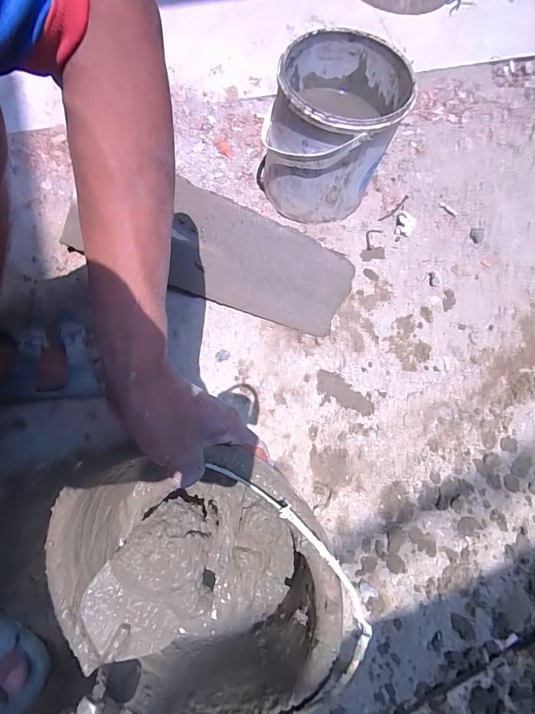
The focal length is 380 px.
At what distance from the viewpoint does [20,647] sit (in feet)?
1.261

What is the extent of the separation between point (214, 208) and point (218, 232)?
0.034 m

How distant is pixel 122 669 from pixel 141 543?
4.27 inches

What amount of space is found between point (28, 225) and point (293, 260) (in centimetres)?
43.4

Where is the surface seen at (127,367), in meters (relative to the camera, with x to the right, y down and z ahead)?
(-0.092, 0.007, 0.240)

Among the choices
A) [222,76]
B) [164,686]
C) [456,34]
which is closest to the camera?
[164,686]

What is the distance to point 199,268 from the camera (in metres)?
0.557

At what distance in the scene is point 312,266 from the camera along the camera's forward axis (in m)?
0.538

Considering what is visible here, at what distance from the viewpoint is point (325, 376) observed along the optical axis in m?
0.557

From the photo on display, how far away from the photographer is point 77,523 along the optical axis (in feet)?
1.095

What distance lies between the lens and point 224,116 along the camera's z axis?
2.326 ft

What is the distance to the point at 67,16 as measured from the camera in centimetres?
18.3

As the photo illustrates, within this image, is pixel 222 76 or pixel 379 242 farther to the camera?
pixel 222 76

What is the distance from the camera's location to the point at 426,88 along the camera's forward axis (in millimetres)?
782

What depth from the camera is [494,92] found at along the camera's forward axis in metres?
0.814

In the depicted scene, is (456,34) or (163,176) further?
(456,34)

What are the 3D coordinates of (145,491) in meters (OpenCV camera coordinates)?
(-0.133, 0.143, 0.394)

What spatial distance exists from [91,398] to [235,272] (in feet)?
0.894

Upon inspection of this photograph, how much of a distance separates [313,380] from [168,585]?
12.54 inches

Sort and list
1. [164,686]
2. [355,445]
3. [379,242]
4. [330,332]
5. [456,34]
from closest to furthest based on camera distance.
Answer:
[164,686] < [355,445] < [330,332] < [379,242] < [456,34]

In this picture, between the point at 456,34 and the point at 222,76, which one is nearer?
the point at 222,76

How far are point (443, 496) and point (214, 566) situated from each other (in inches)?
12.49

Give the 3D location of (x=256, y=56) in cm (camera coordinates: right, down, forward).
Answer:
(-2.5, -60.9, 75.9)
